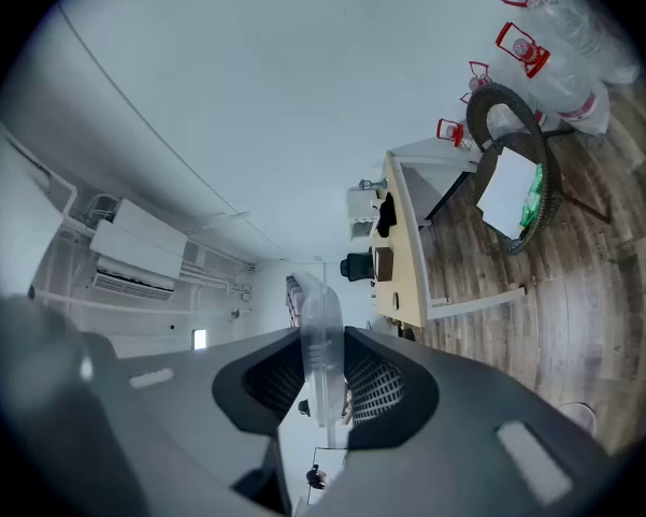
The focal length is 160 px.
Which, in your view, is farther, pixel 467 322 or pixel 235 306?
pixel 235 306

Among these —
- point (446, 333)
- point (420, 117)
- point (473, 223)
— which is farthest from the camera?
point (446, 333)

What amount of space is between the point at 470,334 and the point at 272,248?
111.64 inches

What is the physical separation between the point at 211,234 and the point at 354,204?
206.4 cm

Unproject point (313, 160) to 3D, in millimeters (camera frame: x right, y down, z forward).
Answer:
(-70, -664, 1000)

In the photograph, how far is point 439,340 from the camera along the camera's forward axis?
1553 mm

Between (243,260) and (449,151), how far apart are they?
3493mm

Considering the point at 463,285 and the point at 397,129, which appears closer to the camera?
the point at 397,129

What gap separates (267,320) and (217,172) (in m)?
2.851

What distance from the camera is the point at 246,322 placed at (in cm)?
316.9

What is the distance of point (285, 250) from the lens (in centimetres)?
280.4

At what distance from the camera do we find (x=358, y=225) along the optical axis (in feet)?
4.478

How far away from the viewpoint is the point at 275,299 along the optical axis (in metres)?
3.210

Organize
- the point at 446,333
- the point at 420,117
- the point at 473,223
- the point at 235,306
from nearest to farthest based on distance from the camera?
the point at 420,117
the point at 473,223
the point at 446,333
the point at 235,306

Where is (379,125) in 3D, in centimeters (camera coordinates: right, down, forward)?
(31.3, -74.2, 71.5)

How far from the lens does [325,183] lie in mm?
1220

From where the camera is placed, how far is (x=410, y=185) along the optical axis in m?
1.181

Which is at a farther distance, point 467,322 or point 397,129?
point 467,322

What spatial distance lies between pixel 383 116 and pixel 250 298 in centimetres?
359.7

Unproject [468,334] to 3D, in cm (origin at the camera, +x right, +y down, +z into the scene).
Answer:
(128.8, 70.3, 108.5)

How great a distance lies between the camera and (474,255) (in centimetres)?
103.1

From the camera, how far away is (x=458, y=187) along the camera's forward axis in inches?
43.94

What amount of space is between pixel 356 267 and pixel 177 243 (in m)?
2.690
